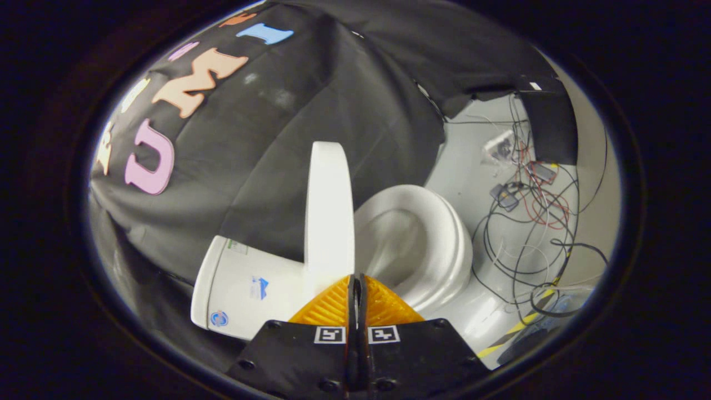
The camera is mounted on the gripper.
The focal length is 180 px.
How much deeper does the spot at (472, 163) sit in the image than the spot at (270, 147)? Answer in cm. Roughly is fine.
The gap is 11 centimeters.
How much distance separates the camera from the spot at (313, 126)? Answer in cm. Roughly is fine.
Estimated at 61 centimeters.
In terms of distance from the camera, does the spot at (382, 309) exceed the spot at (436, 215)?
No.
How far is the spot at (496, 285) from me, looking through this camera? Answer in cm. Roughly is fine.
I'd say 37 centimeters.
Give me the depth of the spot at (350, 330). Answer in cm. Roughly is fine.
It's 7 centimeters away.
